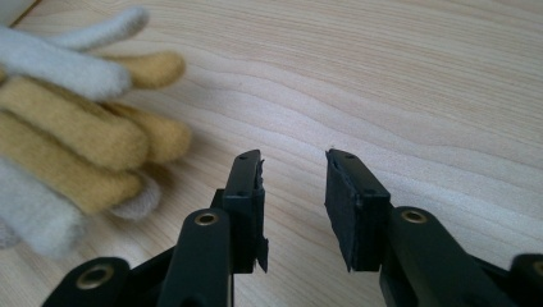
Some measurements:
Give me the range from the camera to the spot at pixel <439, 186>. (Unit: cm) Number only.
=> 12.8
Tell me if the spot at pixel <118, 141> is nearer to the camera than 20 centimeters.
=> Yes
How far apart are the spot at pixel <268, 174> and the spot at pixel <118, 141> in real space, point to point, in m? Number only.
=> 0.073
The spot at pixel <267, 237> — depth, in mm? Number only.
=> 136
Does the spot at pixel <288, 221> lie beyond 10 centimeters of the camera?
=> Yes
